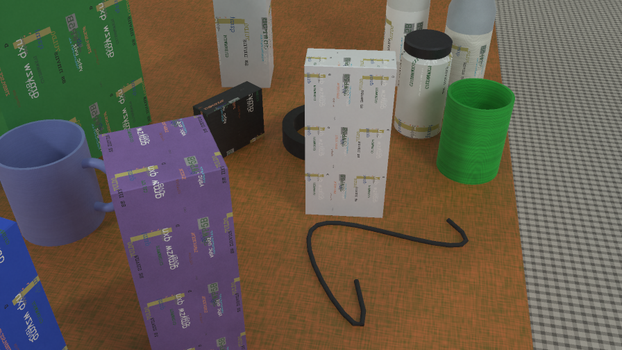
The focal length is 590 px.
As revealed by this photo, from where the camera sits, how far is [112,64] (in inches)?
27.88

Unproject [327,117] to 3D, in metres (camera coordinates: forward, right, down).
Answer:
(0.574, 0.016, -0.056)

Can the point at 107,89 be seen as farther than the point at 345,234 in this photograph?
Yes

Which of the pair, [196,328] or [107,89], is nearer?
[196,328]

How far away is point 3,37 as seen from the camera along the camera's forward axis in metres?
0.575

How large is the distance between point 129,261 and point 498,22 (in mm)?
2645

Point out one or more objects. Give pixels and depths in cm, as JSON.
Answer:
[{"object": "mug", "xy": [474, 130], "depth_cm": 65.0}, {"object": "box", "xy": [234, 117], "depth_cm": 71.9}]

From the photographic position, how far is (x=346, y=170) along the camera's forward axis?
61.2 cm

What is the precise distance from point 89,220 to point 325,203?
0.815ft

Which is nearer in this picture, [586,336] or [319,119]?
[319,119]

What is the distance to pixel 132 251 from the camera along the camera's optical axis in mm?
382

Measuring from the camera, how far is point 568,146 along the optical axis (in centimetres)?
193.8

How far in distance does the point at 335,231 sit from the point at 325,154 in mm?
87

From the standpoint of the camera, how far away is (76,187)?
59.1 centimetres

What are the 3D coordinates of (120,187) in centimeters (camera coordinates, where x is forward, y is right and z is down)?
(35.6, -11.4, 0.7)

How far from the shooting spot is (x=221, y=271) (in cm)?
42.3

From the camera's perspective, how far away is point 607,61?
2.417 metres

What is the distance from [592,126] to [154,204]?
1983mm
